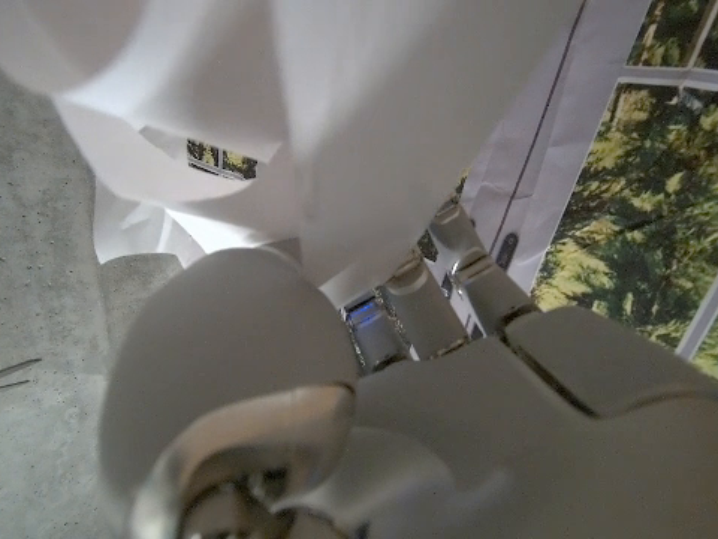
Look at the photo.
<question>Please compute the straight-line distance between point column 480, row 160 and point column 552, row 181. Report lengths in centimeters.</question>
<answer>7.3 cm.</answer>
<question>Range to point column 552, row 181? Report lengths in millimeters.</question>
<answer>312 mm.</answer>
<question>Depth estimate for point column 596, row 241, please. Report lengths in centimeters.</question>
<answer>29.4 cm.</answer>
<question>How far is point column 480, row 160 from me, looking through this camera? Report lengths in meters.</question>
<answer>0.355 m.</answer>
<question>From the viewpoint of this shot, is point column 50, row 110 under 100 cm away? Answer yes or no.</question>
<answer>Yes.</answer>
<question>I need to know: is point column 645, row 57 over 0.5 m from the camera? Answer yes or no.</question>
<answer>No.</answer>
